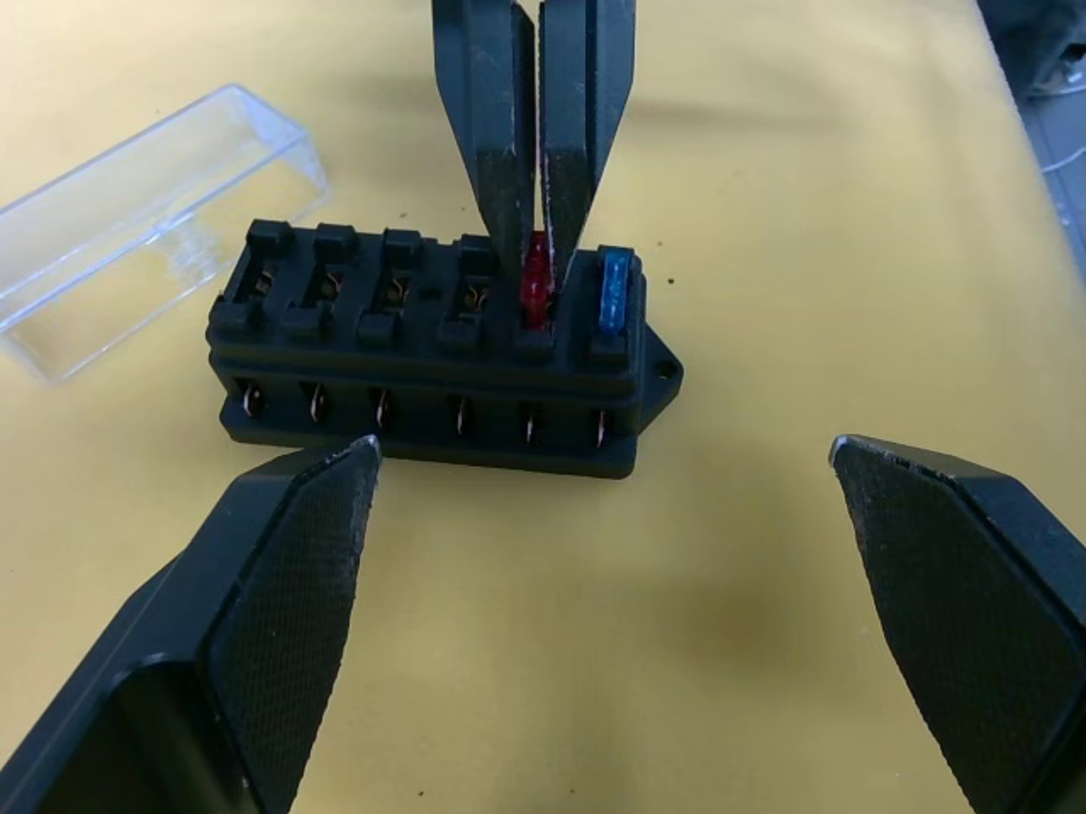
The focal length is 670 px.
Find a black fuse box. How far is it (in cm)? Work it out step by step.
Location: (348, 334)
Endpoints: (209, 325), (681, 370)
Span in the image = √((681 - 209)² + (370 - 325)²) = 474 px
Physical span ≈ 10.0 cm
Depth = focal length × physical span / span in the image = 670 × 10.0 / 474 = 14.1 cm
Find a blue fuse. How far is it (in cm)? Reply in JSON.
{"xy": [616, 258], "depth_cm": 13.5}
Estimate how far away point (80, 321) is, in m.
0.168
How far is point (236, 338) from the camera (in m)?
0.134
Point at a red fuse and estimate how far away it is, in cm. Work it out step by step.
Location: (537, 280)
Endpoints: (536, 231), (536, 328)
Span in the image = 328 - 231 = 97 px
Physical span ≈ 1.8 cm
Depth = focal length × physical span / span in the image = 670 × 1.8 / 97 = 12.4 cm
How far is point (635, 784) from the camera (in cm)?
11.1
